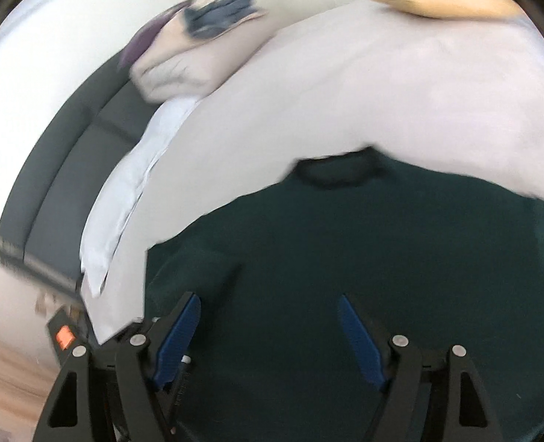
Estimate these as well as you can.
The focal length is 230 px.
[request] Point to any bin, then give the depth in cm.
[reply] I can't see the bin here.
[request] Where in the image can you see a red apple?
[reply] I can't answer that: there isn't a red apple in the photo.
[request] How far are point (299,240) and the folded bedding at (189,58) from each other? Answer in cm.
[reply] 100.9 cm
[request] What's the z-distance of point (334,48) from the camera? Answer in cm.
[reply] 42.6 cm
[request] Which is nearer in depth, the pale lilac-grey bedsheet at (395,101) or point (381,74)?
[reply] the pale lilac-grey bedsheet at (395,101)
[request] Depth to the sweater at (359,255), please. Answer in cm.
[reply] 16.8 cm
